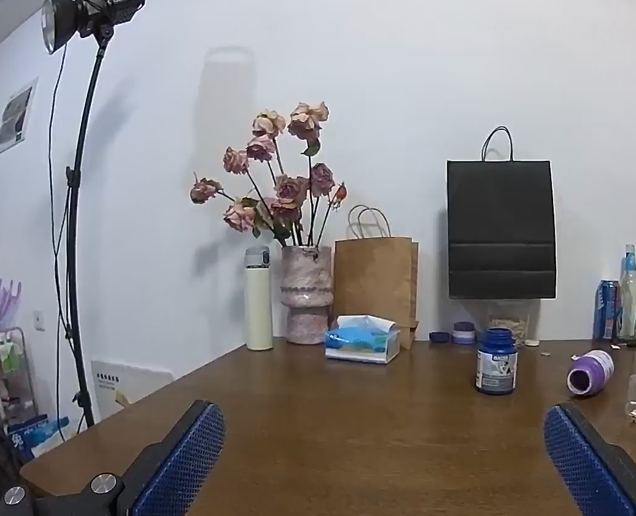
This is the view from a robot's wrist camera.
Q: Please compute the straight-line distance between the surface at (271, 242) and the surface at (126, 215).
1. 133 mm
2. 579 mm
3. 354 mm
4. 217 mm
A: 2. 579 mm
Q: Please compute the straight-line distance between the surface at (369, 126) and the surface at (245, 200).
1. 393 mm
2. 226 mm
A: 1. 393 mm
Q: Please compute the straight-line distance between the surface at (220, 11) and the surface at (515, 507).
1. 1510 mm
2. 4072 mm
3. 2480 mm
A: 1. 1510 mm
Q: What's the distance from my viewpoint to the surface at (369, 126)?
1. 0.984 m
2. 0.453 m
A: 1. 0.984 m
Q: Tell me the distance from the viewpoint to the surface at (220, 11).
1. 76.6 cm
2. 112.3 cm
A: 2. 112.3 cm
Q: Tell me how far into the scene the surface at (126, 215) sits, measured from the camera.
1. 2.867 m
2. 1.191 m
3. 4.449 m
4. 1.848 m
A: 2. 1.191 m
